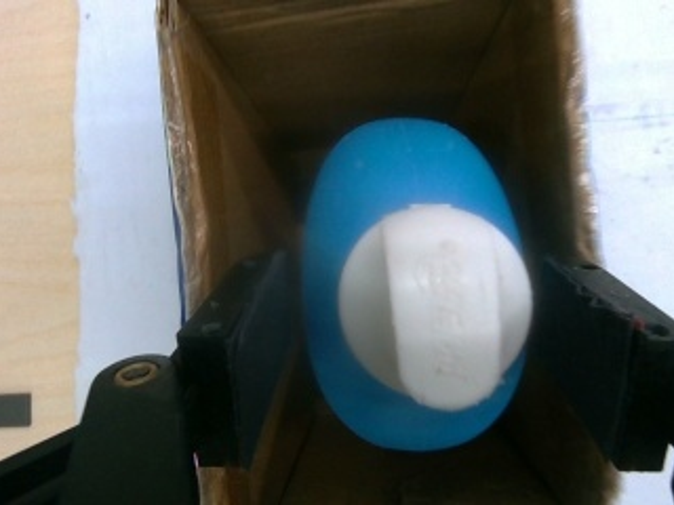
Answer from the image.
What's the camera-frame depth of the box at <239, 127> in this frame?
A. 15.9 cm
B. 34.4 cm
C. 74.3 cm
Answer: A.
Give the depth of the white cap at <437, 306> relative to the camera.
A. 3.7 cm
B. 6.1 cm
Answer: B.
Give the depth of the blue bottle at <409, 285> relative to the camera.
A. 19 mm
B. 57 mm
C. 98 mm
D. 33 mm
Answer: B.
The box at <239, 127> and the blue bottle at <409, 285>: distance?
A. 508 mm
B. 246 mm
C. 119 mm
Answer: C.
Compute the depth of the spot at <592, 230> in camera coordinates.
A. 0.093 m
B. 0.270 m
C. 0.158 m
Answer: A.
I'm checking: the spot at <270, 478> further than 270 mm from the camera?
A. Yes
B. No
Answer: B.
